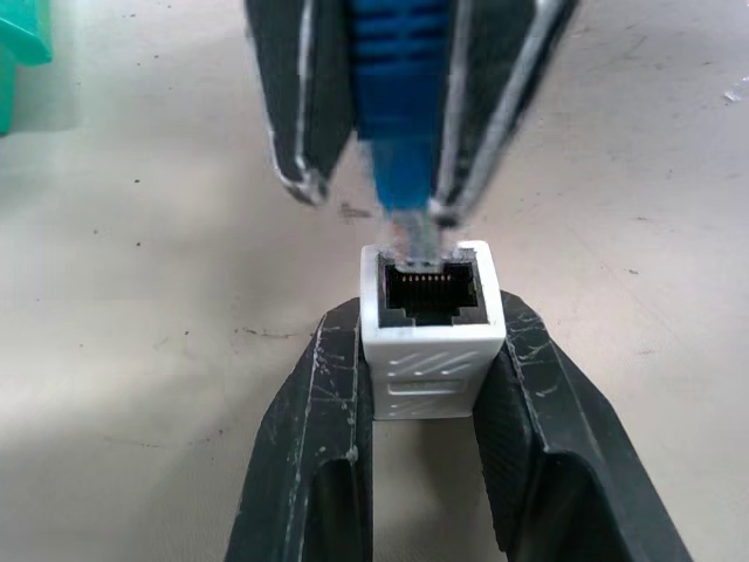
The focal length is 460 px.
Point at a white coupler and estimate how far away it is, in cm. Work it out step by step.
Position in the image: (432, 331)
Edges: (359, 334), (504, 327)
Apparent size = √((504 − 359)² + (334 − 327)²) = 145 px
Physical size ≈ 2.2 cm
Depth = focal length × physical size ÷ apparent size = 460 × 2.2 ÷ 145 = 7.0 cm
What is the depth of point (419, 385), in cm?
7.9
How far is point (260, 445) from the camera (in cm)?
6.0
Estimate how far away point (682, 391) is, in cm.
8.9
